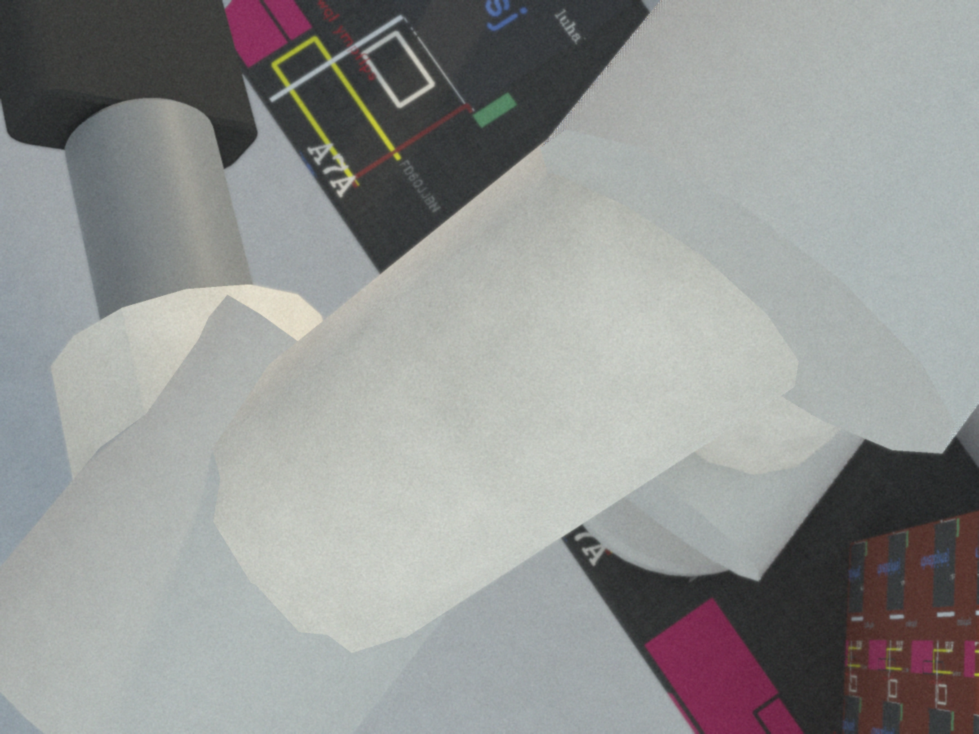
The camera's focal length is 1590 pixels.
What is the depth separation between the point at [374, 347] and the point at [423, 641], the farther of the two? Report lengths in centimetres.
~7.0 centimetres.

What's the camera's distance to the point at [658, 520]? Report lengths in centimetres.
~70.8 centimetres.

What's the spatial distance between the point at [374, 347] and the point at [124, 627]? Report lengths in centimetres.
~9.6 centimetres.

